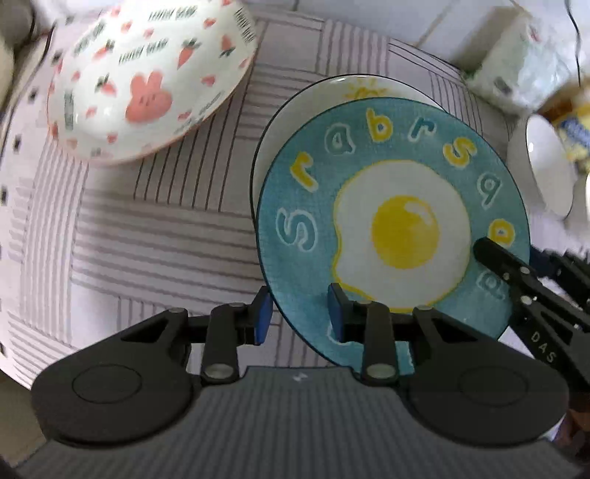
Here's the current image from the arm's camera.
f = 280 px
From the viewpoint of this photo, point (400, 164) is 8 inches away.
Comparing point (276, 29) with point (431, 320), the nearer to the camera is point (431, 320).
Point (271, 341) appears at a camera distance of 8 inches.
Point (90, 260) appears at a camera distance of 7 inches.
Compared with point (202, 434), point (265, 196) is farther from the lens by 5 inches.
